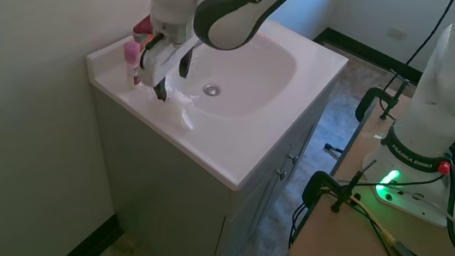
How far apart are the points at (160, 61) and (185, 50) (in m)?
0.103
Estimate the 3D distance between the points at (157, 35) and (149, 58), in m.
0.047
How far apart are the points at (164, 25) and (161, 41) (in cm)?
3.9
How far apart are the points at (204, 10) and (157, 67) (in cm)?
17.5
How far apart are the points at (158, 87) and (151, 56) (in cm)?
12.2
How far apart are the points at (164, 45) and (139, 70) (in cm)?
6.8
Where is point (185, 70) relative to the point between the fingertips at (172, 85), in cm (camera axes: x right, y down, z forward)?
3.2, -3.6, 0.4
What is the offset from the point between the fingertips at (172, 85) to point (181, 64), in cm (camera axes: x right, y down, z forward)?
2.3, -5.0, -0.3
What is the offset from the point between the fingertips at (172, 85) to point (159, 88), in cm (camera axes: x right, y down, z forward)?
-1.7, 0.7, -7.0
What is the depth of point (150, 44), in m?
0.608
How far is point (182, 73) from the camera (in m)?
0.814
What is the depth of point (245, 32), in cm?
52.4
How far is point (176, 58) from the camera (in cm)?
69.9
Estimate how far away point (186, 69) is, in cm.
80.2
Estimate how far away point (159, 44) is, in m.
0.633
